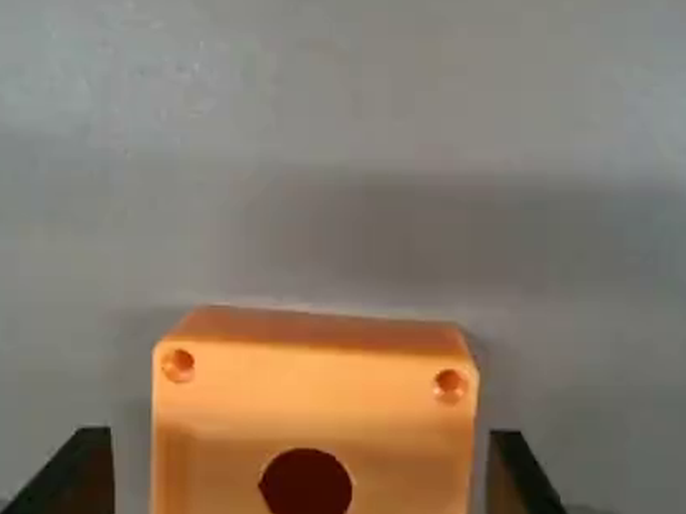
the orange plastic button box at [311, 455] lateral offset from jaws (centimeters; positive means right) = 0.2
